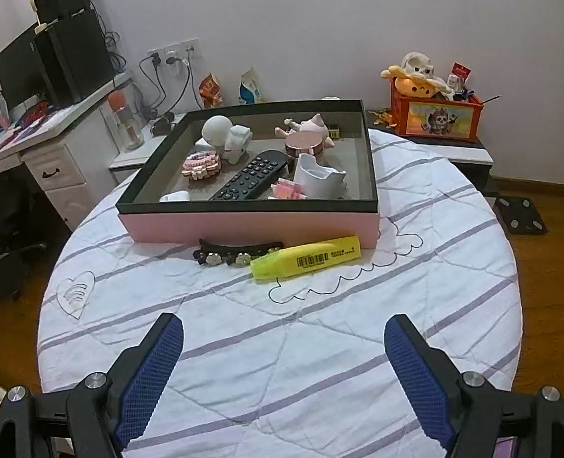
Between the orange toy box @ <437, 117> and the black flowered hair clip @ <238, 251>, the one that lies farther from the camera is the orange toy box.
From where the picture was taken, point <285, 10> is about 955 millimeters away.
Depth comparison of the black remote @ <249, 175> and point <275, 75>: the farther is point <275, 75>.
The estimated depth of the yellow highlighter @ <306, 265> from the camera is 281 millimeters.
Along the camera's viewing axis, point <67, 194> is 1028 millimeters out.
distance from the black flowered hair clip @ <238, 251> to the orange toy box @ <437, 117> is roughly 964 millimeters
Seen from the camera, point <61, 224> lies at a depth of 1659 millimeters.
